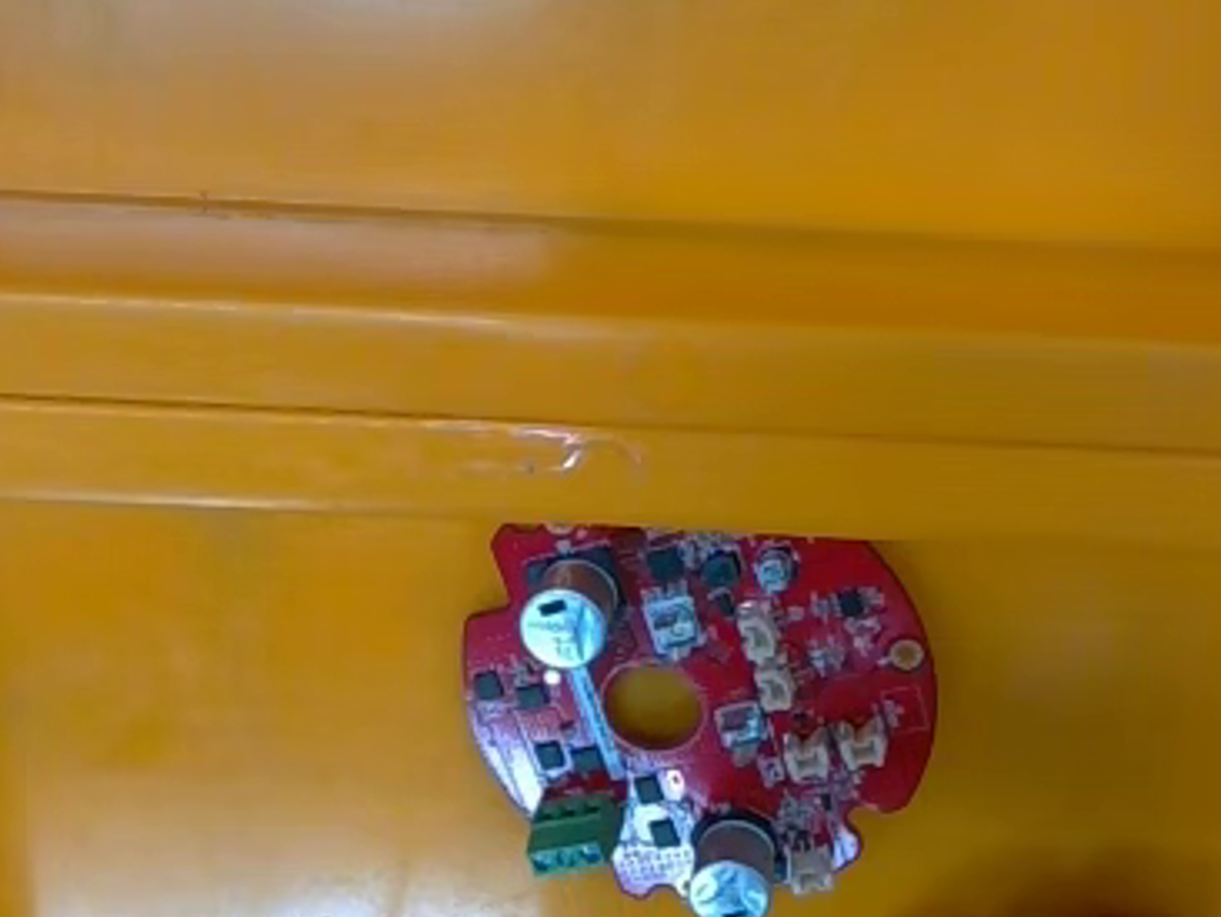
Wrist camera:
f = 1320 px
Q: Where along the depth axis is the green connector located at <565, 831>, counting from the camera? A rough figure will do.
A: Estimated at 0.26 meters.
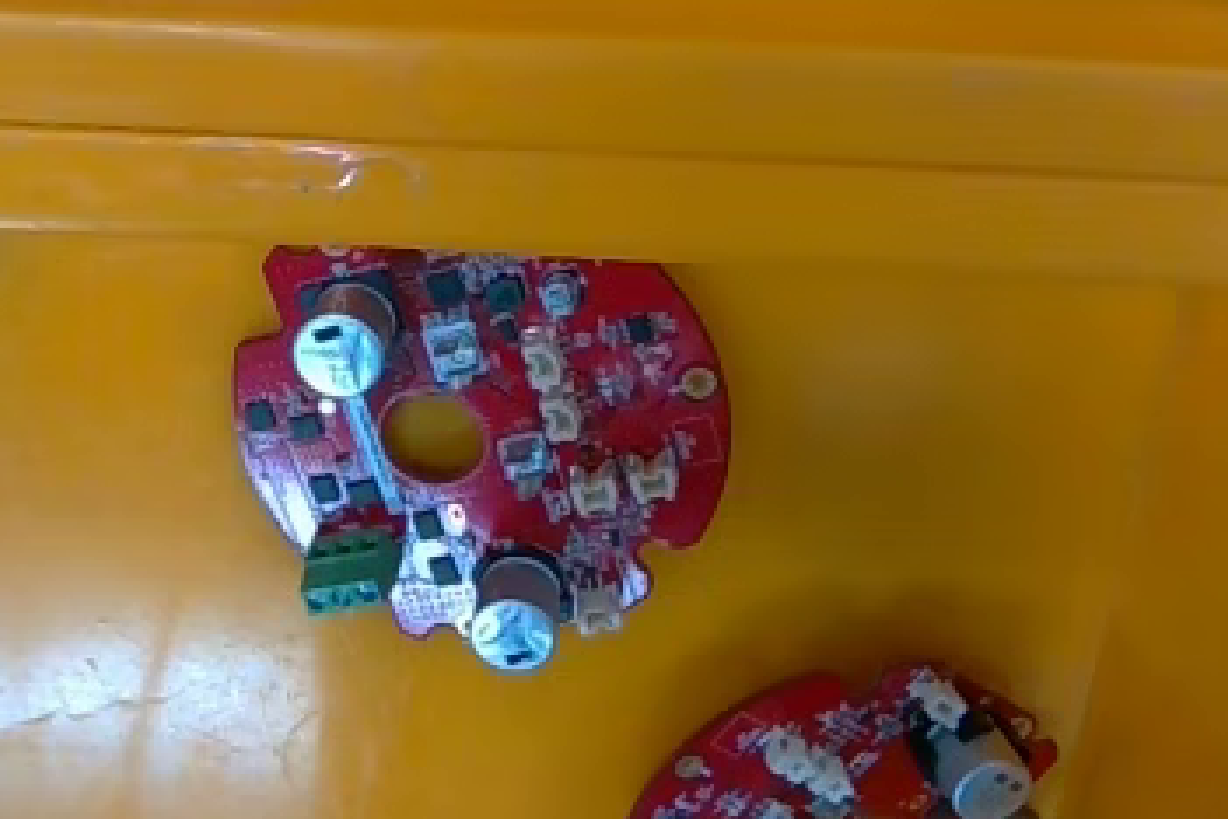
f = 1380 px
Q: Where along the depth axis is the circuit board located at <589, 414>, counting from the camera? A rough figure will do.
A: Estimated at 0.25 meters.
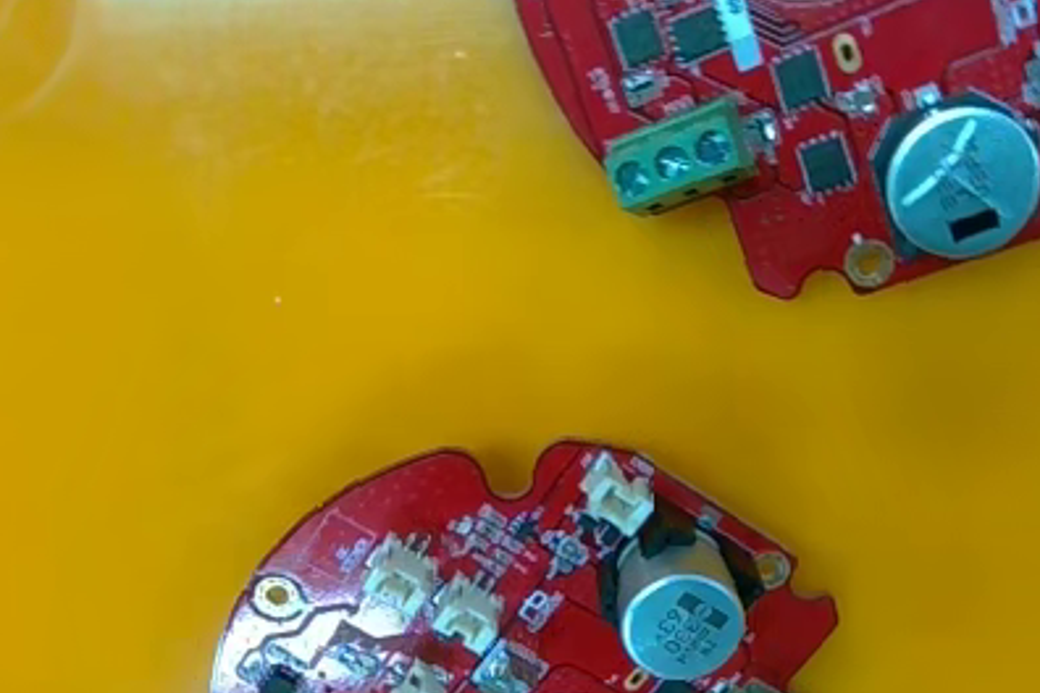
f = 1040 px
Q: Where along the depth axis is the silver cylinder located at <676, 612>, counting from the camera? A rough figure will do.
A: Estimated at 0.13 meters.
